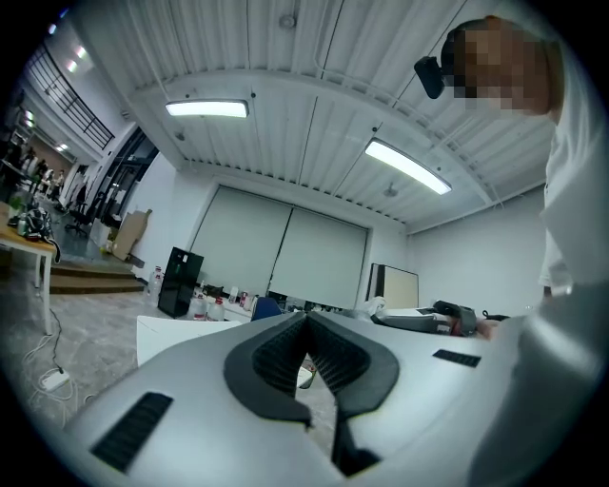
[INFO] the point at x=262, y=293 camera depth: 2.72 metres.
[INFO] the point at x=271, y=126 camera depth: 1.67 metres.
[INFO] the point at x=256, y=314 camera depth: 1.67 metres.
